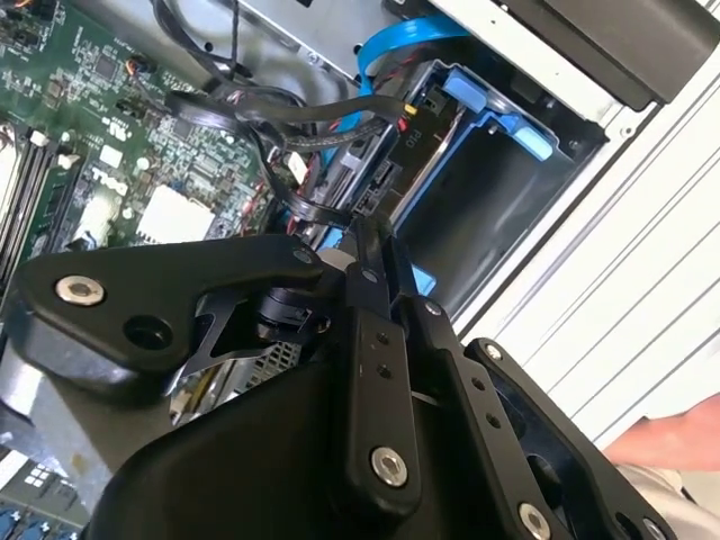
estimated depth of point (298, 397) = 80 millimetres
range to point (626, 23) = 142 millimetres
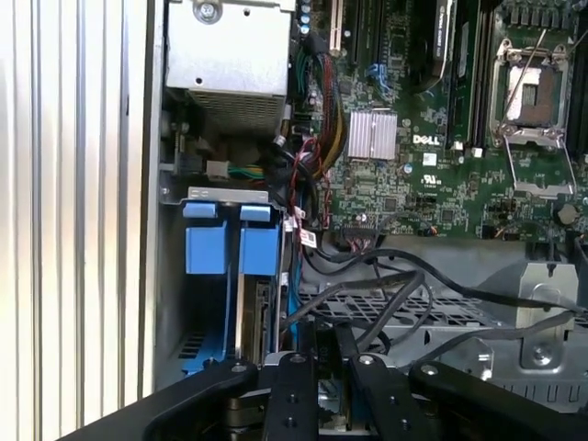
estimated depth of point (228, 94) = 191 millimetres
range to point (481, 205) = 358 millimetres
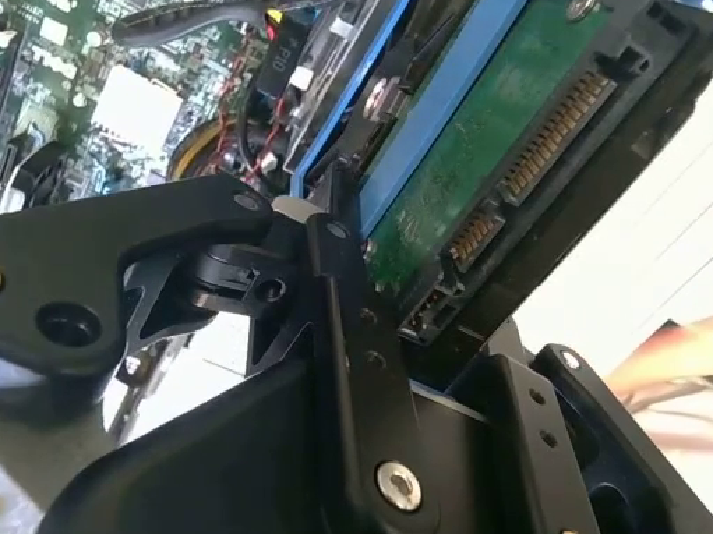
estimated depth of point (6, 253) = 71 millimetres
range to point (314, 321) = 91 millimetres
